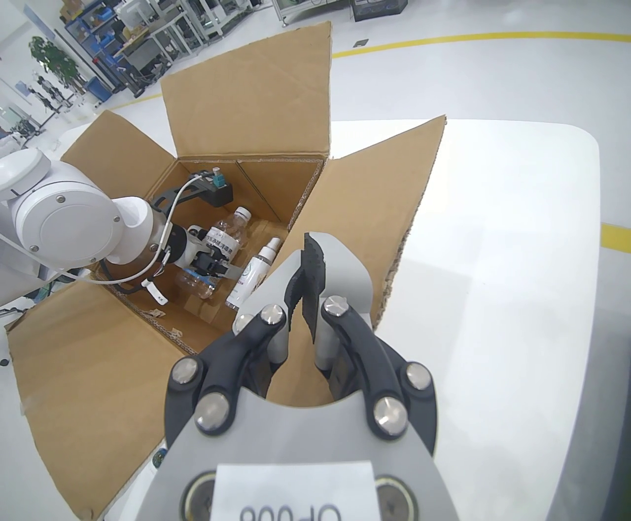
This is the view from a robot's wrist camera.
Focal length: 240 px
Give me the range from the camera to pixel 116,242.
22.0cm
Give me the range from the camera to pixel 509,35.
134.0cm
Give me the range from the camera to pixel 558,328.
22.7cm
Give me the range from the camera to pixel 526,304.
24.9cm
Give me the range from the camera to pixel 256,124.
27.2cm
